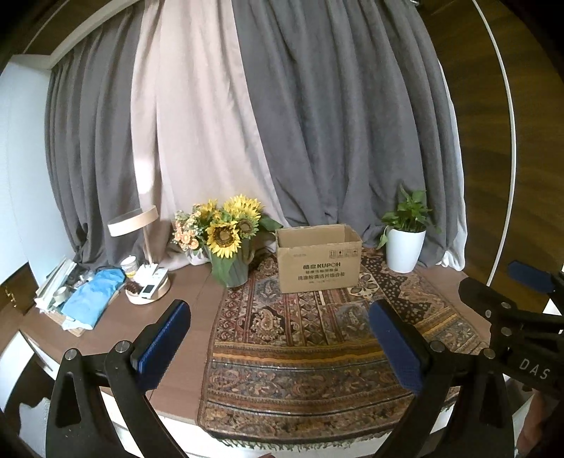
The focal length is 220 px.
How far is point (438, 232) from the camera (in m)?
0.58
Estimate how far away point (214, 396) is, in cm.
32.1
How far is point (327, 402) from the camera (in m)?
0.30
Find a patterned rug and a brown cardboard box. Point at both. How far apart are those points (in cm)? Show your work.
Patterned rug: pixel (298, 369), depth ≈ 37.6 cm
Brown cardboard box: pixel (316, 256), depth ≈ 56.1 cm
Difference across the image ≈ 22.3 cm
Depth difference = 56.1 - 37.6 = 18.5 cm
Total distance = √(difference across the image² + depth difference²) = √(22.3² + 18.5²) = 29.0 cm
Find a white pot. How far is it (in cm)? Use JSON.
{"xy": [404, 247], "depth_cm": 59.5}
